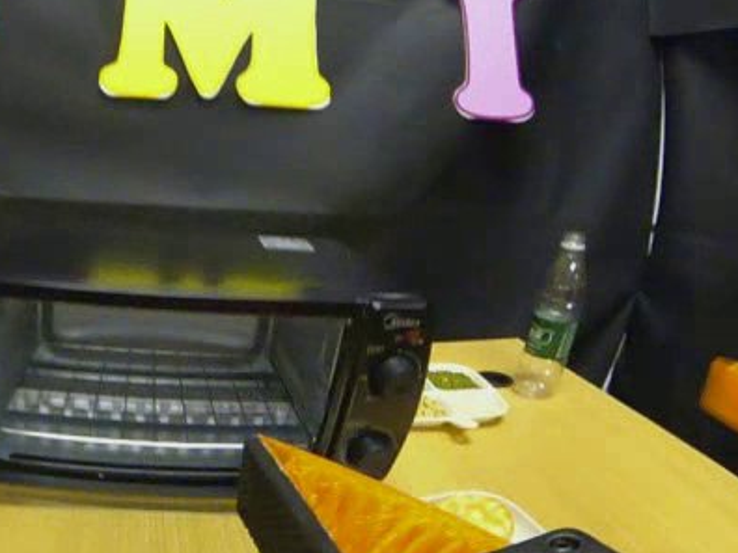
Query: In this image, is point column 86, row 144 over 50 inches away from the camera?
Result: Nope
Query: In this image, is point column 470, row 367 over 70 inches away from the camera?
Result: Nope
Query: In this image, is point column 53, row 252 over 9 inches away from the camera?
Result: Yep
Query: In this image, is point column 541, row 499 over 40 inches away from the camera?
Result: Nope
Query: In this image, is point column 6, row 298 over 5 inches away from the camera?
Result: Yep
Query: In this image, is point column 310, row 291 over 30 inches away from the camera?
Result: Nope
